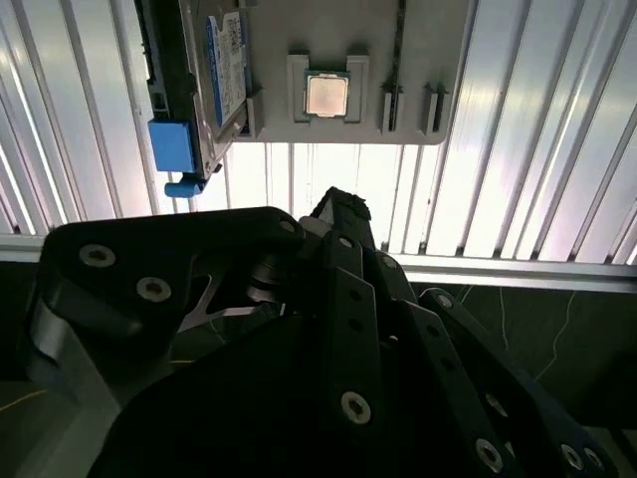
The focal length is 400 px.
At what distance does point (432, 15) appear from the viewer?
0.297 m

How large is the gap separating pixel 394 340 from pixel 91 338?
69mm

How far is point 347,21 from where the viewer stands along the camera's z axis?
30.0cm

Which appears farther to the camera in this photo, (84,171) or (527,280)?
(527,280)

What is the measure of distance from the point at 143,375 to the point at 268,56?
296 mm

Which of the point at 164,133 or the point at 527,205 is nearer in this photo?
the point at 164,133

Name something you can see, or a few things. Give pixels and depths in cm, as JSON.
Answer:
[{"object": "disk", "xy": [226, 60], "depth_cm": 24.6}]

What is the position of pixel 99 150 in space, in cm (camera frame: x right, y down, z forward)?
(-20.8, -8.1, 37.3)

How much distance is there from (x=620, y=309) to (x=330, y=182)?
1.515 m

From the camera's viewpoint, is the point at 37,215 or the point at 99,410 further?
the point at 37,215

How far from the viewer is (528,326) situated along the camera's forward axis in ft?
4.892

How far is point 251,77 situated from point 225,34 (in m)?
0.081

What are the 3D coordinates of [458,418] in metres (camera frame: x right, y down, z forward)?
(0.026, 0.033, 0.071)

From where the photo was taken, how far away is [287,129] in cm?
34.7

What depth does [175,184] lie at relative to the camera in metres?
0.209

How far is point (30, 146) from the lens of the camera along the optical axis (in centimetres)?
37.3

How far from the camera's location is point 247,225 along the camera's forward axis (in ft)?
0.351

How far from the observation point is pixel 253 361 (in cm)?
7.5
